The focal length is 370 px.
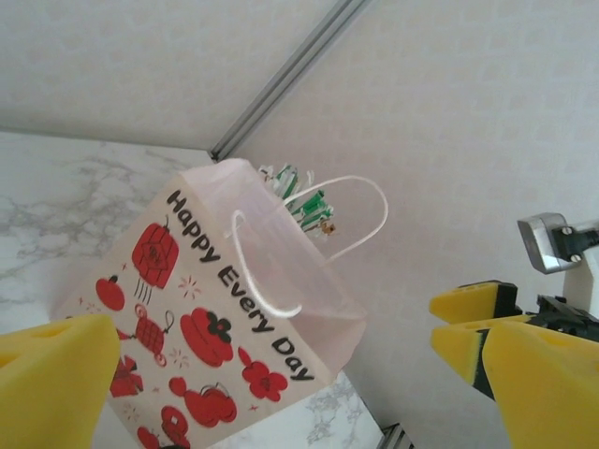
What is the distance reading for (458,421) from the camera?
68.9cm

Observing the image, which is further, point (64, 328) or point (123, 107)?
point (123, 107)

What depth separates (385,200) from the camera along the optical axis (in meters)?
0.714

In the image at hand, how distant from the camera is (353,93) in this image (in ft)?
2.415

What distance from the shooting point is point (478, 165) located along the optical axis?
2.072ft

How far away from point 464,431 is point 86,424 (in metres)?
0.783

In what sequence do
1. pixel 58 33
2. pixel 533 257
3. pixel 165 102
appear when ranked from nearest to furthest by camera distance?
pixel 533 257 < pixel 58 33 < pixel 165 102

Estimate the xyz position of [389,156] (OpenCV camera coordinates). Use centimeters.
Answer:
(17.8, -12.8, 71.0)

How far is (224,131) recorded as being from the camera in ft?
2.841

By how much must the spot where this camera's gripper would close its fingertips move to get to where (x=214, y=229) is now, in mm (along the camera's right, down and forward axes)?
(-66, -24, 193)

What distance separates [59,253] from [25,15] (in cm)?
28.4

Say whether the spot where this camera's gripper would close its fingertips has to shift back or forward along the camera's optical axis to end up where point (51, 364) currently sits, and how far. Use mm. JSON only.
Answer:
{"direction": "back", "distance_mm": 24}

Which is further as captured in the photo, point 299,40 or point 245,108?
point 245,108

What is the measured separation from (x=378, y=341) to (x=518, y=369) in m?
0.716

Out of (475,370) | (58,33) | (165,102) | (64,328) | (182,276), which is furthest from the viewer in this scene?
(165,102)

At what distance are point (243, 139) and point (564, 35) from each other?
0.635 metres

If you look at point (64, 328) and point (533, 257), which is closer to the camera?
point (64, 328)

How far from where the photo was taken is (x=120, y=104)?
0.618 m

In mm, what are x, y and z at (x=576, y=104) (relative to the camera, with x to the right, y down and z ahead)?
(425, -181, 554)

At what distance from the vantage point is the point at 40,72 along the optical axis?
1.619 ft

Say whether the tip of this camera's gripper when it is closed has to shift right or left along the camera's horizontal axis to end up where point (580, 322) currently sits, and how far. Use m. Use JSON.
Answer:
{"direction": "right", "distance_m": 0.172}

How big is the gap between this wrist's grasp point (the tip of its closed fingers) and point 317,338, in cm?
25.6

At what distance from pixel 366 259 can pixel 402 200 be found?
0.465ft

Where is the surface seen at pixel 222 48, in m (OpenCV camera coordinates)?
(-0.132, -0.305, 0.635)

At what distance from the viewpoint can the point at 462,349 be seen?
23.1 centimetres

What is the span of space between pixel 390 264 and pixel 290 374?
1.557 ft

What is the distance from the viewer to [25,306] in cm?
40.3
